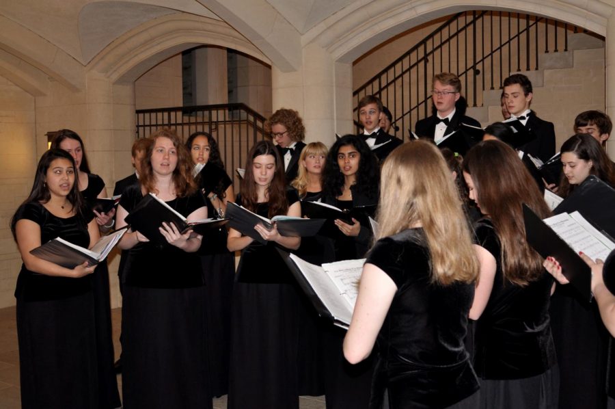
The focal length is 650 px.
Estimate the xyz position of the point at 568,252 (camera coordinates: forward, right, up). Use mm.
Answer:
(2090, 835, -152)

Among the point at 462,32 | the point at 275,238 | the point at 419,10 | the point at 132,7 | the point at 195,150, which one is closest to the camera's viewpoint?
the point at 275,238

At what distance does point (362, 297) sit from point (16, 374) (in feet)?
14.3

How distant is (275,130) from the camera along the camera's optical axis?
559cm

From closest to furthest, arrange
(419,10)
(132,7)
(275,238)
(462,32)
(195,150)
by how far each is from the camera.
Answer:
(275,238)
(195,150)
(419,10)
(132,7)
(462,32)

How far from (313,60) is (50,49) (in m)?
3.48

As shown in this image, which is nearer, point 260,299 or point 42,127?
point 260,299

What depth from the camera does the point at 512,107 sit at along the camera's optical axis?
4.82m

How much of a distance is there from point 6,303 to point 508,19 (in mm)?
8886

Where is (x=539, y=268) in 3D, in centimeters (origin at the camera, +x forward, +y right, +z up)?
(235, 83, -23)

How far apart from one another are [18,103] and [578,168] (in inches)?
305

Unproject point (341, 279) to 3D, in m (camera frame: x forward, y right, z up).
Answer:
(2.30, 0.12, -0.26)

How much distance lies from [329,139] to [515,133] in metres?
3.28

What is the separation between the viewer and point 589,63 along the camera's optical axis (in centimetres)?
763

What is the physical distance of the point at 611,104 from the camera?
535 cm

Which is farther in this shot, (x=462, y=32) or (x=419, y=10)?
(x=462, y=32)

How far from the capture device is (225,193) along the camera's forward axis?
489 cm

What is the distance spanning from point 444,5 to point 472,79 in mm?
5339

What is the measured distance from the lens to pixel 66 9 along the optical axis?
24.5 ft

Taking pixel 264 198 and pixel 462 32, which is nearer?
pixel 264 198

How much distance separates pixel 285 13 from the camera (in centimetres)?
680

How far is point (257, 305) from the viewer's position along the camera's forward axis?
3773 mm

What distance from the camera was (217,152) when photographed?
515 cm
